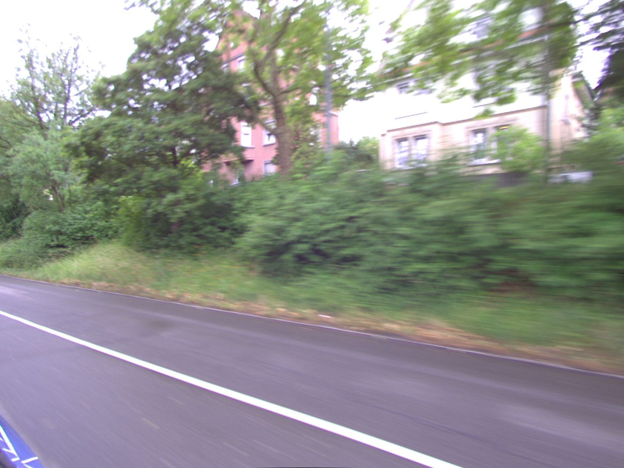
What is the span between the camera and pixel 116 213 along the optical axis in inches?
731

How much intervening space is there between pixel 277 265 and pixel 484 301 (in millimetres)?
4989

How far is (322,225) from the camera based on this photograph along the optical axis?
8297mm

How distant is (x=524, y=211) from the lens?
759cm

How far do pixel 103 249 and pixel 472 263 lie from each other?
636 inches

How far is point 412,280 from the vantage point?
7125mm

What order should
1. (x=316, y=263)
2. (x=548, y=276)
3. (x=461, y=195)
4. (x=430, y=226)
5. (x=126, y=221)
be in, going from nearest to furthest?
(x=548, y=276) < (x=461, y=195) < (x=430, y=226) < (x=316, y=263) < (x=126, y=221)

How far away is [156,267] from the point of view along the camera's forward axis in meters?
12.6

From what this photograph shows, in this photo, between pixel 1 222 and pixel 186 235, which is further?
pixel 1 222

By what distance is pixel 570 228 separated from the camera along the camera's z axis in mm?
6569

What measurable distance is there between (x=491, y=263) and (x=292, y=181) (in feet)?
21.0

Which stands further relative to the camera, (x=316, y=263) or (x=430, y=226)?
(x=316, y=263)

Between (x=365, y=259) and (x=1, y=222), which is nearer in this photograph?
(x=365, y=259)

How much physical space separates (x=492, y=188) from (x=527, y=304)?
2.42m

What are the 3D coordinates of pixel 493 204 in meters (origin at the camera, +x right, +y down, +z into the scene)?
(3.52, -0.56, 7.60)

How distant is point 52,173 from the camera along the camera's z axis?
1814 centimetres

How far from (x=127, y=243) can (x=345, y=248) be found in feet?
35.5

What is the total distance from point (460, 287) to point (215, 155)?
1091 centimetres

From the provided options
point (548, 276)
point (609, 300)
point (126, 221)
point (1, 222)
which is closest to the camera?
point (609, 300)

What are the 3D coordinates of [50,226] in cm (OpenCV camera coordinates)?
(-1327, -39, 1955)

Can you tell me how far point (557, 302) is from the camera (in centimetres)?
581

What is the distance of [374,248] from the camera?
300 inches

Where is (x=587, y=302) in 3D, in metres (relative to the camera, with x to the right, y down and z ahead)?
(3.89, 0.93, 5.55)
